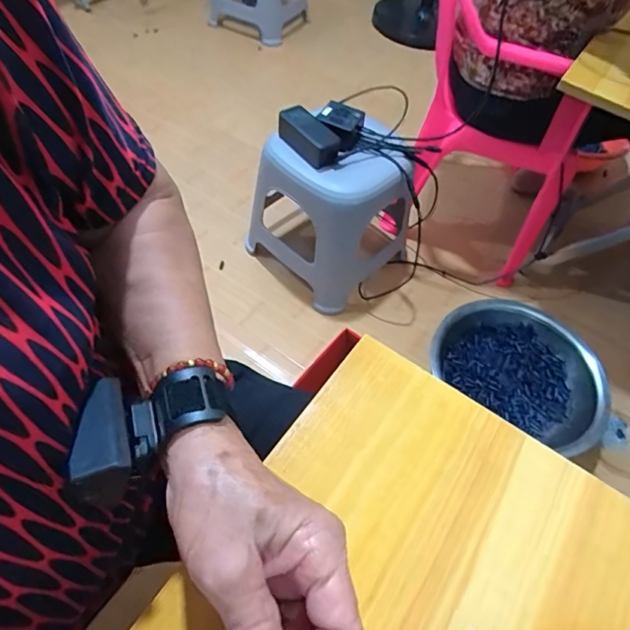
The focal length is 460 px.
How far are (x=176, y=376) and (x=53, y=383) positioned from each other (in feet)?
0.201

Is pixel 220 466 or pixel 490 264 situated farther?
pixel 490 264

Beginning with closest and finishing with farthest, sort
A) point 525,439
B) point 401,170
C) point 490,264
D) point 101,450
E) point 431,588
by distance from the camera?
point 101,450, point 431,588, point 525,439, point 401,170, point 490,264

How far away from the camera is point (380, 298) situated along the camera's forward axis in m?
1.067

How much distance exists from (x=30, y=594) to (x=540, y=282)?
1203mm

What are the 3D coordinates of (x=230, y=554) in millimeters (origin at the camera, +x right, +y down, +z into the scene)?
(-39, 110, 211)

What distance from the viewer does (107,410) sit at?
257 millimetres

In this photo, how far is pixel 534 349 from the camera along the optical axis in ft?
3.198

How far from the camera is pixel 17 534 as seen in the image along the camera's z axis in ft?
0.816

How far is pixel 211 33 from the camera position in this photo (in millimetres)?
1753

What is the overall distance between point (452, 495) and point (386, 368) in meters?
0.111

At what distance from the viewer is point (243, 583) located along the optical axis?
20.8 centimetres

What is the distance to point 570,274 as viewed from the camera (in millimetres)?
1269

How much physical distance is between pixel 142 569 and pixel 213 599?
0.258m

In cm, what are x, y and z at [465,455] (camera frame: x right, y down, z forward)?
(11.8, 11.0, 36.0)

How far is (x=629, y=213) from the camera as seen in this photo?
3.833 feet

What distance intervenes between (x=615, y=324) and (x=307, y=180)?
792 mm

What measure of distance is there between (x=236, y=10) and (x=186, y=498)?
75.04 inches

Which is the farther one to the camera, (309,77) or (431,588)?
(309,77)

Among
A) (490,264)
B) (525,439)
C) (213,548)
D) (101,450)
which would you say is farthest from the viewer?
(490,264)

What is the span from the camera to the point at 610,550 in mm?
321

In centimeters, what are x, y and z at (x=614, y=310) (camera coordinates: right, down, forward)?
(72.8, -1.2, 111.8)
